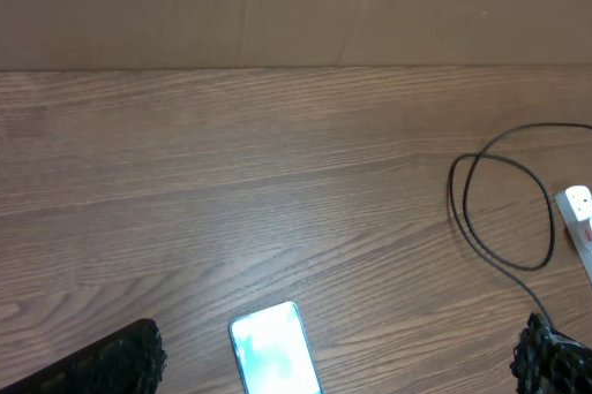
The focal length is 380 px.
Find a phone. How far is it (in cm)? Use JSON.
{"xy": [267, 333], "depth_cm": 40.9}
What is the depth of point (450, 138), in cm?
59.7
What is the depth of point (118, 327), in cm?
37.1
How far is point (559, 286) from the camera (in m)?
0.58
